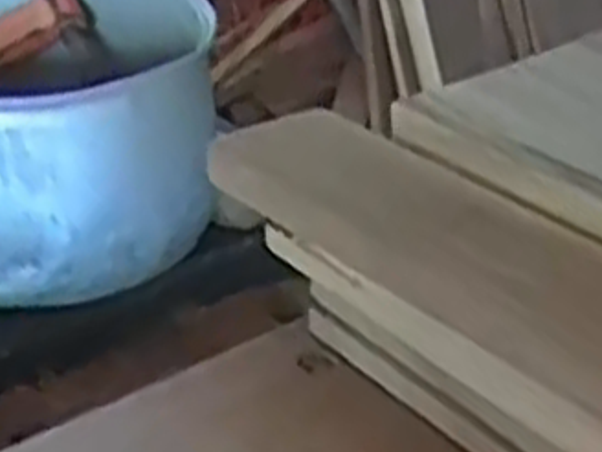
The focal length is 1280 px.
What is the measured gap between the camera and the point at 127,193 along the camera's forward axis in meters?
0.77

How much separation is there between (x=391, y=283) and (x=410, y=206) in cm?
4.9

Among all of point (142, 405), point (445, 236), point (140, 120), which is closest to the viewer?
point (445, 236)

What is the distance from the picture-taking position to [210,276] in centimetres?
88.1

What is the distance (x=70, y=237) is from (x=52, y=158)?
0.05m

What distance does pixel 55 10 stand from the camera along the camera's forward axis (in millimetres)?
895

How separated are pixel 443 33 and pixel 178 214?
1.74m

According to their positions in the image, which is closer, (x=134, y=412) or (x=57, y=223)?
(x=134, y=412)

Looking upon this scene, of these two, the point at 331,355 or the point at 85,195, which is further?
the point at 85,195

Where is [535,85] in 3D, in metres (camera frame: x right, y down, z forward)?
(0.124, -0.075, 0.671)

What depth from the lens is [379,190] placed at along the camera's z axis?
1.944ft

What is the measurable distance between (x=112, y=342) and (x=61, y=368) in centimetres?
3.8

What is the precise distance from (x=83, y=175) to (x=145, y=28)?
19.1 cm

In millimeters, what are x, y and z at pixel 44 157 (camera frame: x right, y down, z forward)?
(-143, -39, 749)

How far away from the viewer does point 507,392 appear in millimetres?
513

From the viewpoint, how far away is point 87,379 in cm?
84.4

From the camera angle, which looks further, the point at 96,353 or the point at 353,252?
the point at 96,353

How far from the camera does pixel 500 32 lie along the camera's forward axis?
8.212 ft

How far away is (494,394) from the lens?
0.52 m

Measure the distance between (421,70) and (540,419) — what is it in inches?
77.93

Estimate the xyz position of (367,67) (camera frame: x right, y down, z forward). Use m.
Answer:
(0.135, -0.319, 2.580)

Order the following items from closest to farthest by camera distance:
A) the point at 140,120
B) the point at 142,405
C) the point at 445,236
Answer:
1. the point at 445,236
2. the point at 142,405
3. the point at 140,120

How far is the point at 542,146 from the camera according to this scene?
0.60 meters
